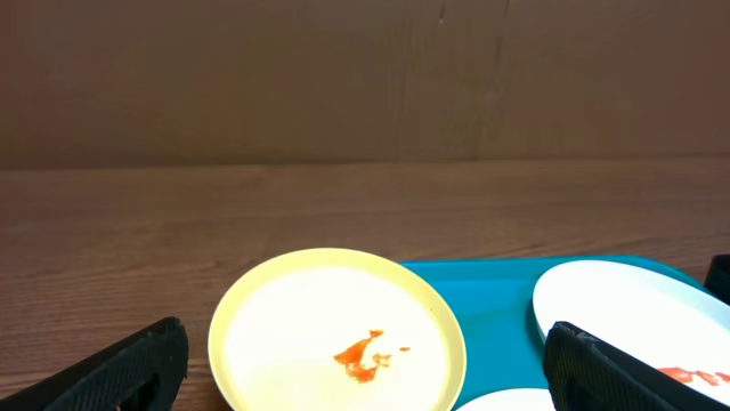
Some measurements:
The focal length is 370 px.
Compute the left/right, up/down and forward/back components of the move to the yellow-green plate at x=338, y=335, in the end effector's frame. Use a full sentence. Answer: The hand-frame displacement from the fingertips to the yellow-green plate at x=338, y=335 is 2.2cm left, 14.8cm down and 14.8cm forward.
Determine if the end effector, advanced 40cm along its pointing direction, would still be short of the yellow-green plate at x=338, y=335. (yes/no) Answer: no
